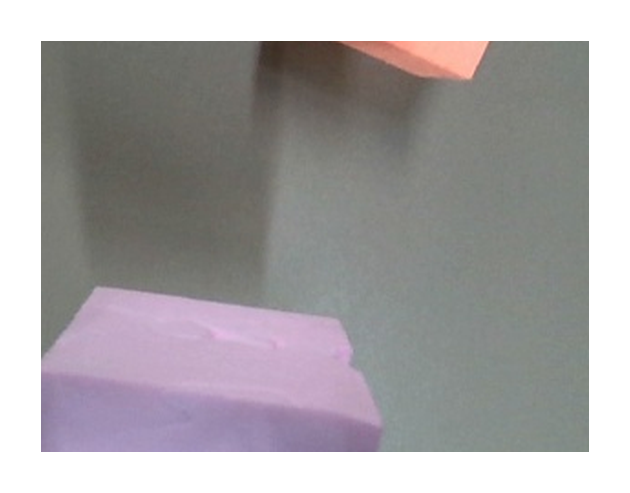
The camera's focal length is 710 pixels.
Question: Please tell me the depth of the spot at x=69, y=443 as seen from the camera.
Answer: approximately 4.8 inches

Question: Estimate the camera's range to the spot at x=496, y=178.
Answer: approximately 10.5 inches

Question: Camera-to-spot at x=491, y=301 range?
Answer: approximately 11.0 inches

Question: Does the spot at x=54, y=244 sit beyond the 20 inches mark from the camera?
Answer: no

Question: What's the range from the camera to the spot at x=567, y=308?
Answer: approximately 11.1 inches

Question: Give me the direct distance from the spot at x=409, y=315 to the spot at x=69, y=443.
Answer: approximately 6.9 inches

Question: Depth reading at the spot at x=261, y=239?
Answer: approximately 10.4 inches

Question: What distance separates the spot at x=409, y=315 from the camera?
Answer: approximately 10.9 inches

